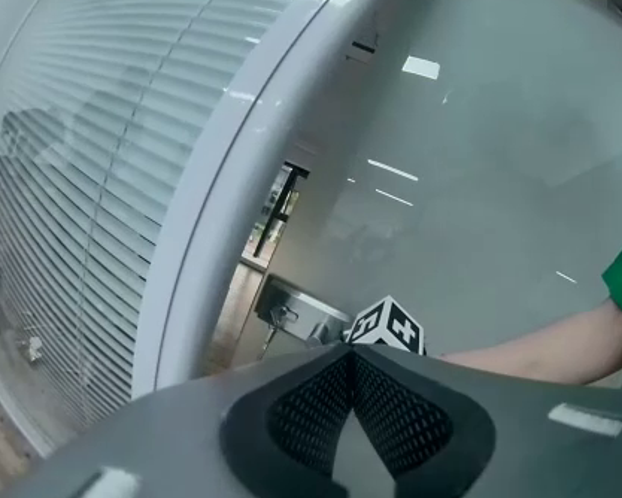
**Question:** How far off is the spot at pixel x=154, y=143 from whoever took this picture? Give it in centimetres. No need to be exact. Say it as you would aloud.
**Answer:** twenty-two centimetres

**Question:** How far off is the spot at pixel x=393, y=39 from whoever took this picture? Give it in centimetres. No need to be exact. Say it as you would aloud.
**Answer:** twenty centimetres

**Question:** How far off is the spot at pixel x=179, y=178 from whoever took this picture? Give it in centimetres. No need to be exact. Say it as you would aloud.
**Answer:** twenty-one centimetres

**Question:** How far off is the spot at pixel x=491, y=137 from whoever took this picture? Give it in centimetres. No need to be exact. Say it as you would aloud.
**Answer:** twenty centimetres

**Question:** How far off is the spot at pixel x=528, y=161 from whoever took this picture? Give it in centimetres. No need to be exact. Say it as you would aloud.
**Answer:** nineteen centimetres

**Question:** How far off is the spot at pixel x=237, y=245 from whoever took this picture? Give it in centimetres. No need to be exact. Say it as you would aloud.
**Answer:** twenty-one centimetres

